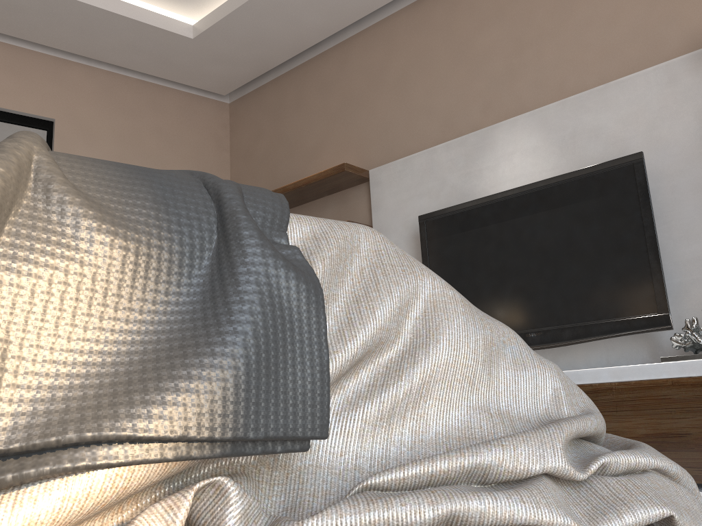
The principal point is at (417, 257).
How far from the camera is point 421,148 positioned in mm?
3247

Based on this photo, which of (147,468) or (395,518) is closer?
(147,468)

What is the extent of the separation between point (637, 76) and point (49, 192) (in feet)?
8.27

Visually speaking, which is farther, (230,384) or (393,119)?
(393,119)

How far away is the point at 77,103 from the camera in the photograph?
3.68 m

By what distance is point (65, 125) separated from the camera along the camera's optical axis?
11.8ft

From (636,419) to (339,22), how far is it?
8.99 feet

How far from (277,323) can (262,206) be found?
0.45 ft

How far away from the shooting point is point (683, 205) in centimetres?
235

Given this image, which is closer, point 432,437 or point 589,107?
point 432,437

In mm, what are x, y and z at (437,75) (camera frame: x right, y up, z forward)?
(107, 977, 3246)

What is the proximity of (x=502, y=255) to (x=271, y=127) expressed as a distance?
2141 millimetres

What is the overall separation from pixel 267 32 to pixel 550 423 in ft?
11.6

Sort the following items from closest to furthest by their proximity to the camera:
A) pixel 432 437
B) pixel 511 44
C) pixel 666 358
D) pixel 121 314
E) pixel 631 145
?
pixel 121 314, pixel 432 437, pixel 666 358, pixel 631 145, pixel 511 44

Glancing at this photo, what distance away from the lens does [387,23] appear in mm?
3518

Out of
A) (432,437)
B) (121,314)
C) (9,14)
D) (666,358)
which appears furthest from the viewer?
(9,14)

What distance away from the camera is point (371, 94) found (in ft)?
11.6

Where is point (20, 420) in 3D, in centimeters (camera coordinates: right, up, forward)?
(-23, -9, 35)

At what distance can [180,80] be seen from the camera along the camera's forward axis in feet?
13.3

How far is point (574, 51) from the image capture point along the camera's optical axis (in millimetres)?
2770

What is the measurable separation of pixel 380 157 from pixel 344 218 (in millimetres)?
424

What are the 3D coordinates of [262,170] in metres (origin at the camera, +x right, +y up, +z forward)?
(-1.05, 0.58, 4.07)

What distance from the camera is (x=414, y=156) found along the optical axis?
10.6 feet
